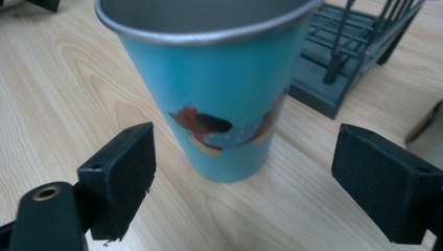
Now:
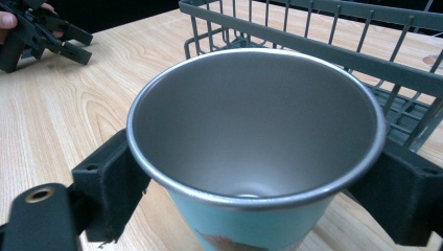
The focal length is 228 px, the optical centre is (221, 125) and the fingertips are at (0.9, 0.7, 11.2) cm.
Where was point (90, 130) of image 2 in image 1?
[69, 73]
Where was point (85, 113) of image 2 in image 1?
[61, 58]
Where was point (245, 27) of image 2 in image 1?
out of view
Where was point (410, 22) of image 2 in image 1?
out of view
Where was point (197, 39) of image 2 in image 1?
out of view
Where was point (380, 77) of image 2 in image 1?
out of view
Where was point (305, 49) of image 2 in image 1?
out of view
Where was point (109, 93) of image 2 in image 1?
[84, 38]
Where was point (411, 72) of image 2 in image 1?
out of view
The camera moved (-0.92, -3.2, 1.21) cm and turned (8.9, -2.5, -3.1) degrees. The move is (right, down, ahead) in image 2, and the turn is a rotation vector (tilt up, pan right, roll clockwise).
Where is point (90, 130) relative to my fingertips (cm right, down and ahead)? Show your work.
Match in image 1: (69, 73)
Lens distortion: small
With the camera's turn undone = (69, 73) rotated by (-8.9, 2.5, 3.1) degrees = (88, 103)
Shift in y = 103 - 130 = -27 px
Pixels from centre = 103 - 125 = -22 px
Depth = (focal length × move down - pixels from centre × move ahead) / shift = (228 × (-3.2) - (-22) × 1.21) / (-27) = (-729.6 - (-26.62)) / (-27) = -702.98 / (-27) = 26.0 cm
Right of the camera = (x - centre x) × depth / focal length = (90 - 221) × 26.0 / 228 = -14.9 cm
Down from the camera = (y - centre y) × depth / focal length = (130 - 125) × 26.0 / 228 = 0.6 cm
Offset = (right, down, depth) - fingertips = (-14.9, 0.6, 26.0) - (0.9, 0.7, 11.2) = (-15.8, -0.1, 14.8) cm
If I closed now, would that point be between the fingertips? no
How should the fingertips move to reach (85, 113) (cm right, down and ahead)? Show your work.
Match in image 1: (61, 58)
Lens distortion: small
With the camera's turn undone = (61, 58) rotated by (-8.9, 2.5, 3.1) degrees = (83, 89)
Shift in y = 89 - 113 = -24 px
Pixels from centre = 89 - 125 = -36 px
Depth = (focal length × move down - pixels from centre × move ahead) / shift = (228 × (-3.2) - (-36) × 1.21) / (-24) = (-729.6 - (-43.56)) / (-24) = -686.04 / (-24) = 28.6 cm
Right of the camera = (x - centre x) × depth / focal length = (85 - 221) × 28.6 / 228 = -17.1 cm
Down from the camera = (y - centre y) × depth / focal length = (113 - 125) × 28.6 / 228 = -1.5 cm
Offset = (right, down, depth) - fingertips = (-17.1, -1.5, 28.6) - (0.9, 0.7, 11.2) = (-18.0, -2.2, 17.4) cm
If I closed now, would that point be between the fingertips? no
